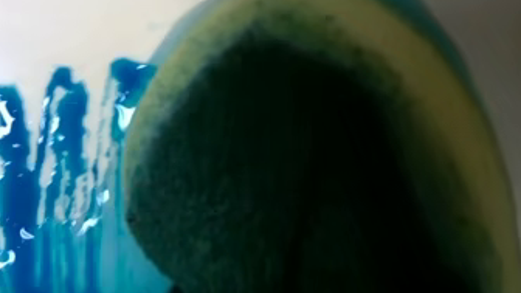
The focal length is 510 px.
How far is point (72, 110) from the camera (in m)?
0.08
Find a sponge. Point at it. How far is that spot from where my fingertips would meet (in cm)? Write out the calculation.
Where the fingertips would meet: pixel (234, 273), depth ~ 9.5 cm
Sponge: pixel (320, 211), depth ~ 7.8 cm
Ahead = object depth - fingertip depth = 7.8 - 9.5 = -1.7 cm
Right of the fingertips ~ 1.3 cm
Down from the fingertips ~ -1.6 cm
Straight-line distance = sqrt(ahead**2 + right**2 + down**2) = sqrt((-1.7)**2 + 1.3**2 + (-1.6)**2) = 2.7 cm
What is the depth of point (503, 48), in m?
0.08
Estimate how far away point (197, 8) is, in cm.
7.7
